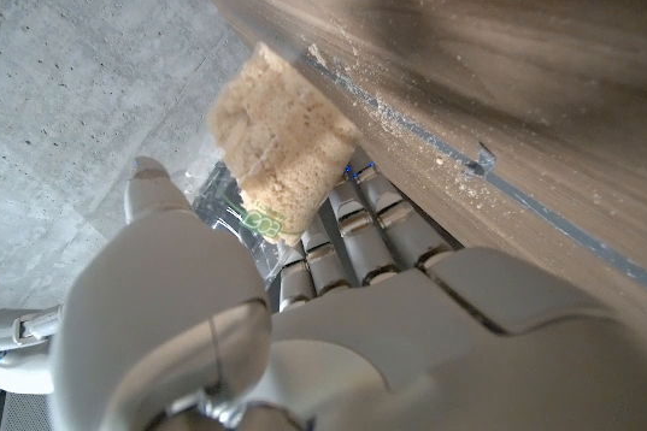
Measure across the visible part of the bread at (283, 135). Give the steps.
Actual span ≈ 5.1 cm
Edges: (241, 189), (318, 92)
Span in pixels = sqrt((318 - 241)^2 + (189 - 92)^2) = 124 px
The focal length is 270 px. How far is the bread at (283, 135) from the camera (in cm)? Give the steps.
Distance = focal length * actual span / span in pixels = 270 * 5.1 / 124 = 11.1 cm
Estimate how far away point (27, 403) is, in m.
1.113
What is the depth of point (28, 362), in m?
0.231
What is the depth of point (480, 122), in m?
0.157
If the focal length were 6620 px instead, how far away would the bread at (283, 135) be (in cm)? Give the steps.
Distance = focal length * actual span / span in pixels = 6620 * 5.1 / 124 = 272.3 cm
